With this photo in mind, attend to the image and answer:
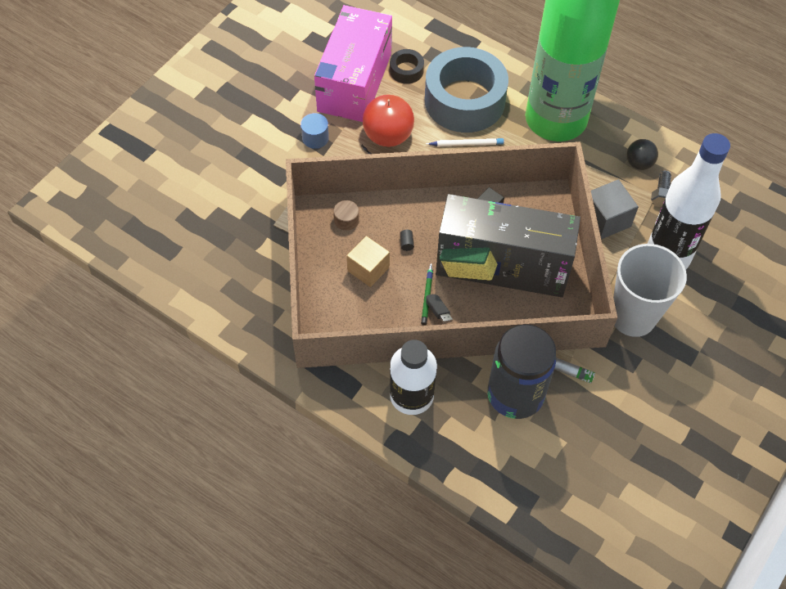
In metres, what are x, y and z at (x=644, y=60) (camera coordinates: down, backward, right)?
(-0.557, -2.546, 0.600)

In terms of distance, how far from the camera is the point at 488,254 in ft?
4.201

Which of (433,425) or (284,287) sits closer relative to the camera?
(433,425)

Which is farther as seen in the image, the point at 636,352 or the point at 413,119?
the point at 413,119

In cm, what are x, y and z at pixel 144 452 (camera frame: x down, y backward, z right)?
(30.3, -203.9, -47.5)

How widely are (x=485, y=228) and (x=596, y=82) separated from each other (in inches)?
10.99

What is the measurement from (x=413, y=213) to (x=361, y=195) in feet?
0.246

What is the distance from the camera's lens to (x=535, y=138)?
58.19 inches

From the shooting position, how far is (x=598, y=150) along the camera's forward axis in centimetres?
146.8

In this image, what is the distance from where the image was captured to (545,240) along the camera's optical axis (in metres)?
1.271

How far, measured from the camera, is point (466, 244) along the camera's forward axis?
1.284 m

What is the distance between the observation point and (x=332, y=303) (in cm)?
133.9

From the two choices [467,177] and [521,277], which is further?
[467,177]

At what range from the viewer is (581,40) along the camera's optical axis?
1305 mm

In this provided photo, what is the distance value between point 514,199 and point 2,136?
1.462 m

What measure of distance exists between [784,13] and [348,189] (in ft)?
5.507

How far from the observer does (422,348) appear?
1.186 m

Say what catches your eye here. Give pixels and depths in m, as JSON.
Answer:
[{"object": "cube", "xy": [368, 261], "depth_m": 1.325}, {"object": "cylinder", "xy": [314, 131], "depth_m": 1.442}]
